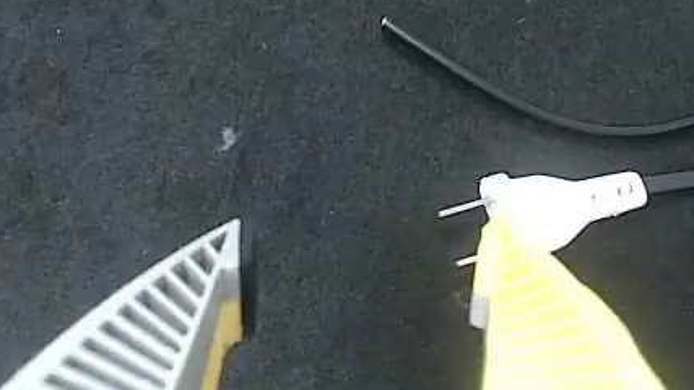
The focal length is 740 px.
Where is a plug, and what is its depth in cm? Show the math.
Location: (548, 202)
Opposite edges: (563, 179), (565, 246)
Span in pixels = √((565 - 563)² + (246 - 179)²) = 67 px
Actual span ≈ 1.6 cm
Distance from the camera = focal length · actual span / span in pixels = 740 · 1.6 / 67 = 17.7 cm
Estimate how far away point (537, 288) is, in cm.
11.1
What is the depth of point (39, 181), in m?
0.190
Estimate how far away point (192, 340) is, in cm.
10.0
